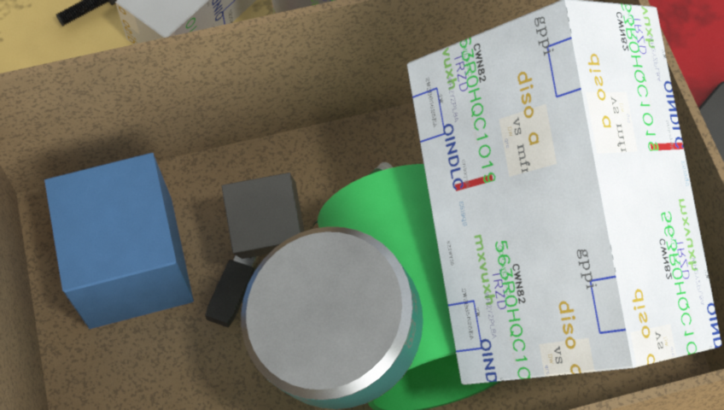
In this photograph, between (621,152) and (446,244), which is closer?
(621,152)

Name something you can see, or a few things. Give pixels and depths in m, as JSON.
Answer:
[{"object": "can", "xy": [332, 318], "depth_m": 0.563}, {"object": "plug", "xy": [230, 291], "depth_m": 0.696}]

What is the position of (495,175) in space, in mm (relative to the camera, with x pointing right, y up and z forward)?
(61, 14, 545)

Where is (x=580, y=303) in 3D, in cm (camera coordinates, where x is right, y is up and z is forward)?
(9.4, -4.3, 51.2)

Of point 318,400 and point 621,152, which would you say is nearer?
point 621,152

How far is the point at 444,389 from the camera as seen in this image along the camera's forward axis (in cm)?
65.5

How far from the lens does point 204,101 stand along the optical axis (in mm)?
702

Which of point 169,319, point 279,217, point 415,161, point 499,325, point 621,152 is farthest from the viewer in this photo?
point 415,161

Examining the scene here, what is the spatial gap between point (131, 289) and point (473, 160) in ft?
0.722

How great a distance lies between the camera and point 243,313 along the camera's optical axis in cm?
57.6

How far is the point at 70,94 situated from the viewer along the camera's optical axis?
2.171 ft

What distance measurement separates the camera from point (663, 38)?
0.646 meters

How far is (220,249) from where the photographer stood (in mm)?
718

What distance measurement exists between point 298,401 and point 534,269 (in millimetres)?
200

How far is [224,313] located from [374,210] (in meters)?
0.127

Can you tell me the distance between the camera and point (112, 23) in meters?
0.801

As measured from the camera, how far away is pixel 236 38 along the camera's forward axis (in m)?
0.657

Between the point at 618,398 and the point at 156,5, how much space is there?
1.273 feet
